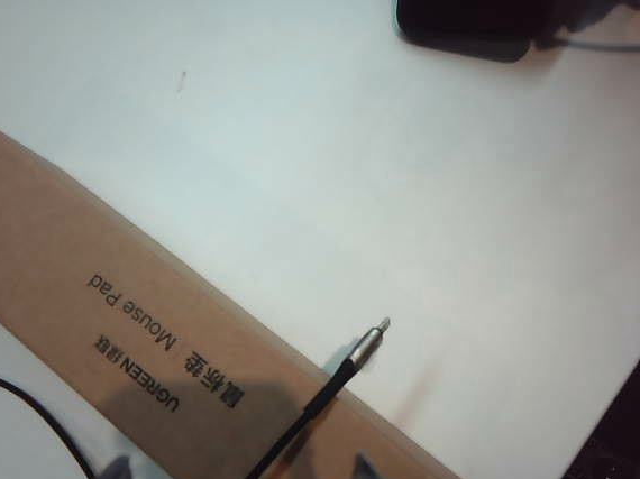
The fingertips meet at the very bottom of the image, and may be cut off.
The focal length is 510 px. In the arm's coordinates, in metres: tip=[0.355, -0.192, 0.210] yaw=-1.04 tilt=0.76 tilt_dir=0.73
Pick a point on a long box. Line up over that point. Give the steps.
Long box: pixel (192, 378)
Spot straight below the gripper: (318, 433)
Gap right in the image: about -0.052 m
Gap up in the image: about 0.019 m
Image right, in the arm's axes = (cos(yaw), sin(yaw)) = (cos(-1.04), sin(-1.04)) = (0.506, -0.862)
Image up, in the arm's axes = (-sin(yaw), cos(yaw)) = (0.862, 0.506)
Move = gap right * image right + gap up * image up = -0.052 * (0.506, -0.862) + 0.019 * (0.862, 0.506) = (-0.010, 0.054) m
Target = tip + move = (0.355, -0.192) + (-0.010, 0.054) = (0.345, -0.138) m
Length of the move = sqrt((-0.010)^2 + 0.054^2) = 0.055 m
Lined up already (within 0.02 m)? 0.055 >= 0.02, so no
